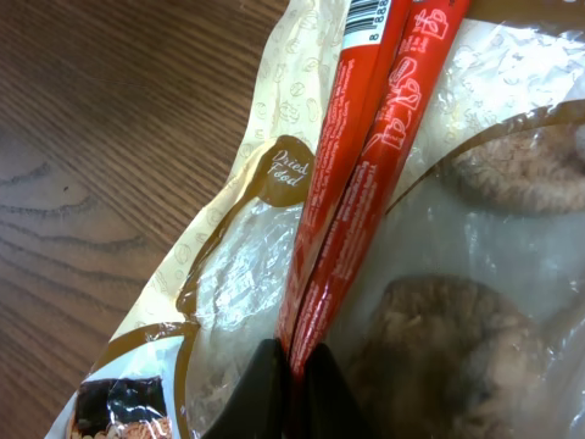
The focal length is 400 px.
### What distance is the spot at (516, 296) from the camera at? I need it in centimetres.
Roughly 10.3 cm.

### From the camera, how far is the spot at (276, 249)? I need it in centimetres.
Roughly 11.9 cm.

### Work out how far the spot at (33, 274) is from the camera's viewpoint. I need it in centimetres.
Roughly 17.4 cm.

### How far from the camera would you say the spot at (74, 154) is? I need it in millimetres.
Roughly 169 mm.

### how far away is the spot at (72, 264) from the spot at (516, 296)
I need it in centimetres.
Roughly 16.4 cm.

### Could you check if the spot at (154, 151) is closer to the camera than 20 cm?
Yes.

